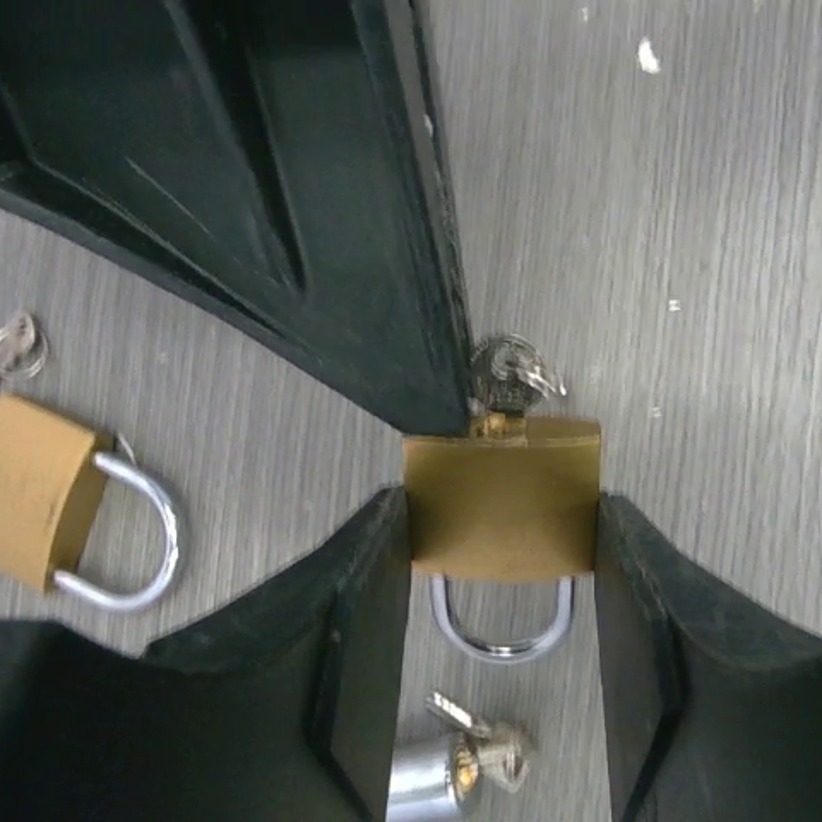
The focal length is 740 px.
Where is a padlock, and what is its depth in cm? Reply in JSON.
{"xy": [45, 463], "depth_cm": 28.0}
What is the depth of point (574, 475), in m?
0.134
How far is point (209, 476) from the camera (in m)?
0.280
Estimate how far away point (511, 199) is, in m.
0.253
